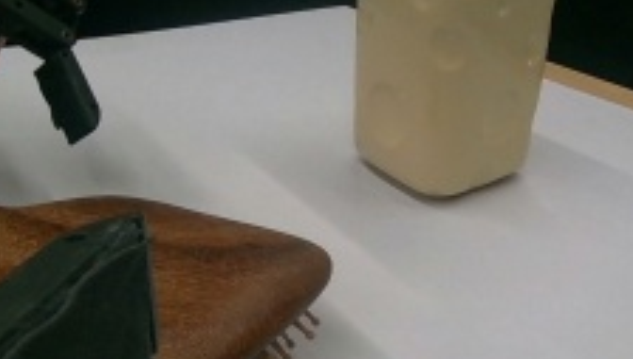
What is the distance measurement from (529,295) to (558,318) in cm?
1.7

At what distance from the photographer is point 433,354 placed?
0.226 metres

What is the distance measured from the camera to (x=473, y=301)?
0.831 feet

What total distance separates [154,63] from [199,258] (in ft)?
1.151

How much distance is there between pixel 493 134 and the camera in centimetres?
31.5

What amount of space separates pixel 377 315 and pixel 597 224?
13.8 centimetres

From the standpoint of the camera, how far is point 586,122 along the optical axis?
42.5 cm

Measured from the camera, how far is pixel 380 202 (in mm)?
327

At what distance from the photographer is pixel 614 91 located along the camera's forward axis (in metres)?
0.538

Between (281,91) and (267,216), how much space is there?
0.175 metres

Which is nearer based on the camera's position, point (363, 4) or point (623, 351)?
point (623, 351)

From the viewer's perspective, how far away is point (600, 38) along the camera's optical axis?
1.562m

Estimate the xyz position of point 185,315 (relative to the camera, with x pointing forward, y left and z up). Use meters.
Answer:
(0.186, 0.038, -0.040)

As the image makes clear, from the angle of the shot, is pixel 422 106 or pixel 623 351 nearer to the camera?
pixel 623 351

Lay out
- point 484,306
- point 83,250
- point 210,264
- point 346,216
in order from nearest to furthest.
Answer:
point 83,250 < point 210,264 < point 484,306 < point 346,216

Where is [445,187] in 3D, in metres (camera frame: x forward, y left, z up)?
(0.317, -0.068, -0.005)

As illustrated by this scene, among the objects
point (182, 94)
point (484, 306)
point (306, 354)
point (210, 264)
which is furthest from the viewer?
point (182, 94)

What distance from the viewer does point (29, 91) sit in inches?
18.28

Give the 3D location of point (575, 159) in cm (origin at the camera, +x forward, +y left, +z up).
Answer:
(37.2, -16.3, 1.3)

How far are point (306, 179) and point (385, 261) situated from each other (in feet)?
0.288

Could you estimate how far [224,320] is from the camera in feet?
0.599

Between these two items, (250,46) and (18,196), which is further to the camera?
(250,46)

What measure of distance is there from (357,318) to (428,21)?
0.449ft
